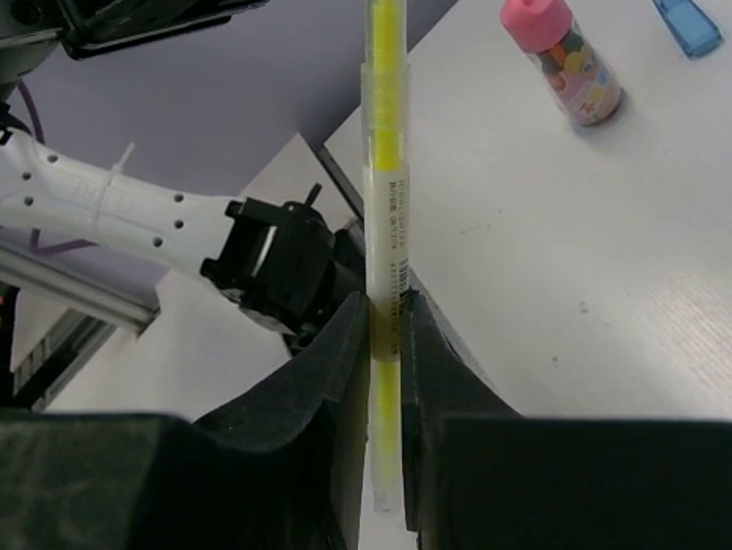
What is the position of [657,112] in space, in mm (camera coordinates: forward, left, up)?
(433, -215, 120)

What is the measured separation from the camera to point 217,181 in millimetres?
747

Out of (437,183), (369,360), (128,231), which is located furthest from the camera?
(437,183)

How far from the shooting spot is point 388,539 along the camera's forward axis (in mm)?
60

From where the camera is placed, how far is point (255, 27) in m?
0.65

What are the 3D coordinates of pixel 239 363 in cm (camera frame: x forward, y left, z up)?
(63.1, 12.5, -8.7)

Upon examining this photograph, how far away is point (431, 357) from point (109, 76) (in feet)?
2.08

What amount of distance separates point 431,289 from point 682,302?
0.20 meters

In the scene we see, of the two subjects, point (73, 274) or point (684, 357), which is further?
point (73, 274)

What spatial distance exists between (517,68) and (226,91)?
1.057ft

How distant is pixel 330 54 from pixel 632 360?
1.601 ft

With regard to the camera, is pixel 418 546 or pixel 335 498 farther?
pixel 335 498

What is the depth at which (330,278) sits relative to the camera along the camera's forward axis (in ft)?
1.58

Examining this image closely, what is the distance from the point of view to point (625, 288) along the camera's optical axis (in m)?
0.40

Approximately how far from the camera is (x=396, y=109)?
0.12 meters

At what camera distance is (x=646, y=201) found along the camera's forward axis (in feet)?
1.35

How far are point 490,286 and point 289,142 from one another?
373 millimetres

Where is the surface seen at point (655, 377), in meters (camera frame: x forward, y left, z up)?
(0.361, -0.173, -0.062)

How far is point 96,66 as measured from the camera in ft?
2.04

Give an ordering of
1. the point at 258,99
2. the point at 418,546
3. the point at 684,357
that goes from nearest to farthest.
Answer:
the point at 418,546, the point at 684,357, the point at 258,99

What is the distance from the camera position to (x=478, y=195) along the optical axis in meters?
0.52

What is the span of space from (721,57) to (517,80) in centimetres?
17.7

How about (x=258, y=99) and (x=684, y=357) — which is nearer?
(x=684, y=357)
